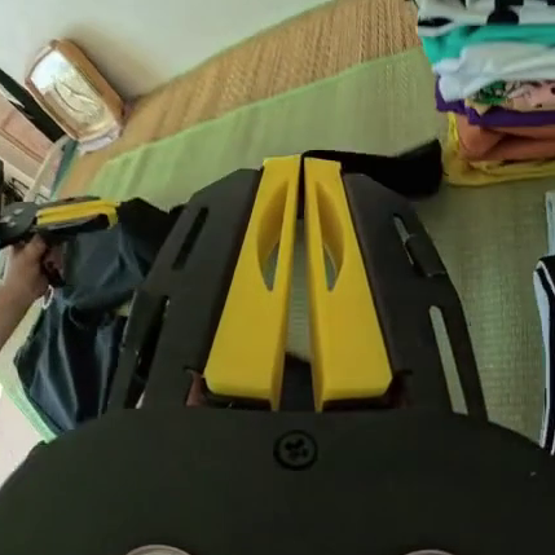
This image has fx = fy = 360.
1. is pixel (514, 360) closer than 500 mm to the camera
yes
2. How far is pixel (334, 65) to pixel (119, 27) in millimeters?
About 642 mm, straight-line.
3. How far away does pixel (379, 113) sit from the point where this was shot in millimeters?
About 434 mm from the camera.
